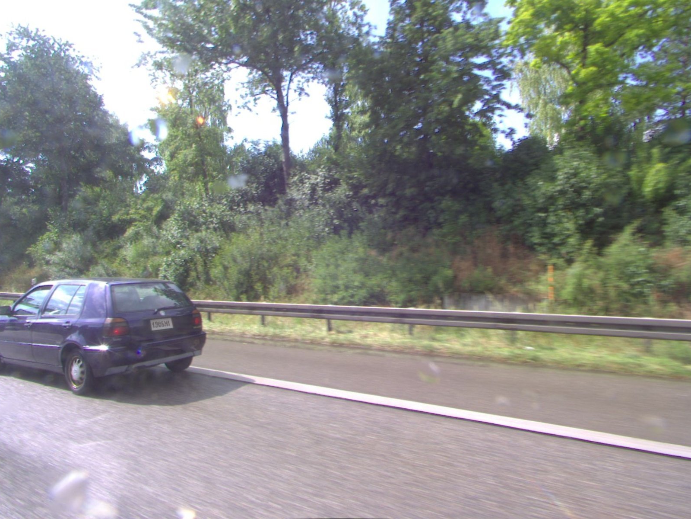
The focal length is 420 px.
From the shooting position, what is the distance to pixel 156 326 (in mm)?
5392

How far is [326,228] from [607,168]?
887 cm

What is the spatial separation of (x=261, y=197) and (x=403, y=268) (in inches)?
376

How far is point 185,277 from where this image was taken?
16831mm

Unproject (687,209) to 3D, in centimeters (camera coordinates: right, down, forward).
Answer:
(836, -116, 1050)

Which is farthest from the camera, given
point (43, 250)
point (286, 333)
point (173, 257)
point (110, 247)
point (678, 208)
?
point (43, 250)

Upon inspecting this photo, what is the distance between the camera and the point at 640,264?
9.39 metres

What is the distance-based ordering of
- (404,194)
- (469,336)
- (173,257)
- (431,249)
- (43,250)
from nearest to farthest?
(469,336) → (431,249) → (404,194) → (173,257) → (43,250)

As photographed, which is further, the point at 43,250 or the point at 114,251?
the point at 43,250

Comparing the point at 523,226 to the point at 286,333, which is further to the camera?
the point at 523,226

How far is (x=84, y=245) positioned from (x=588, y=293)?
983 inches

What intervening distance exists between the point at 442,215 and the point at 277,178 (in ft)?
28.7

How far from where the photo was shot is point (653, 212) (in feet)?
35.4

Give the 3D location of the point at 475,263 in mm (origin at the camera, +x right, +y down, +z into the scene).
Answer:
(3829, 115, 12550)

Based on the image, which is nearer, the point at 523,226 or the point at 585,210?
the point at 585,210

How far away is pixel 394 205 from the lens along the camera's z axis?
15001 mm

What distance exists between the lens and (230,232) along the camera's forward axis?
60.9 ft

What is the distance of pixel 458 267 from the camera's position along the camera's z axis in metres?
12.2

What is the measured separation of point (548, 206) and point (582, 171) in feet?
3.71

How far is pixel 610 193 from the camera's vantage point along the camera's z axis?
1087 cm

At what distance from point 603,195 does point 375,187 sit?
6948 mm

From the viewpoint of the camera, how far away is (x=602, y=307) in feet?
30.3

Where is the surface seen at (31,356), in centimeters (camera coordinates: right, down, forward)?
(-435, 128, 579)
